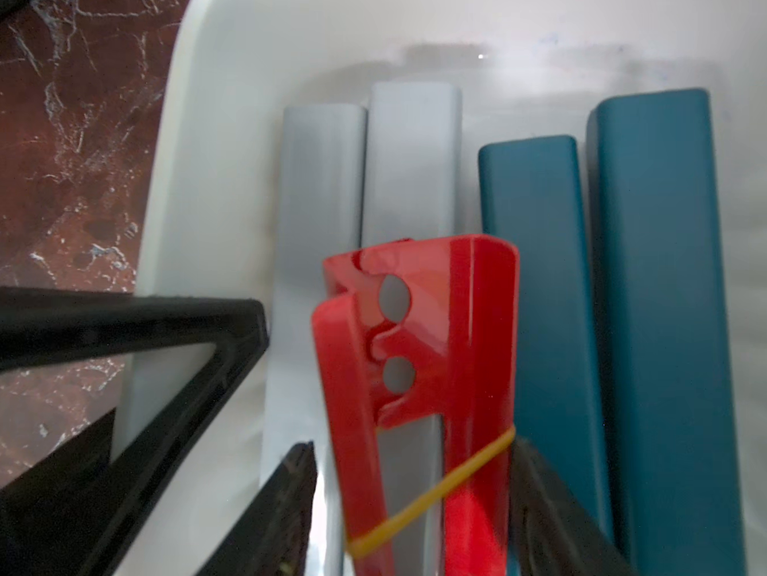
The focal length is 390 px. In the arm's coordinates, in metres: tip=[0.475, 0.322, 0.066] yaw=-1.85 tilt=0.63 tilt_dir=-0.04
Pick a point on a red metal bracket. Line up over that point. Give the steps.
Red metal bracket: at (459, 273)
Where the gripper would land: (415, 455)
Offset right in the image ≈ 0.012 m
Offset up in the image ≈ 0.043 m
Image right, in the arm's axes = (cos(yaw), sin(yaw)) = (cos(-1.85), sin(-1.85)) = (-0.276, -0.961)
Image up, in the arm's axes = (-sin(yaw), cos(yaw)) = (0.961, -0.276)
Move = offset right · image right + offset up · image up = 0.012 · (-0.276, -0.961) + 0.043 · (0.961, -0.276) = (0.038, -0.023) m
New position = tip + move = (0.475, 0.322) + (0.038, -0.023) = (0.513, 0.299) m
Distance to move = √(0.038² + (-0.023)²) = 0.044 m
Lined up already (within 0.02 m)? 0.044 ≥ 0.02, so no
